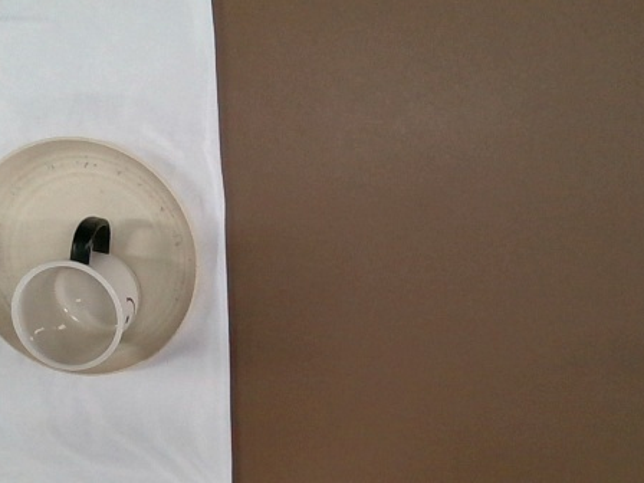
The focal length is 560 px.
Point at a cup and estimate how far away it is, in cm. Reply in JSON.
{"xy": [76, 304], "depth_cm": 55.1}
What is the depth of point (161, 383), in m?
0.57
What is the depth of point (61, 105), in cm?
50.5
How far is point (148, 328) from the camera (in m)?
0.55
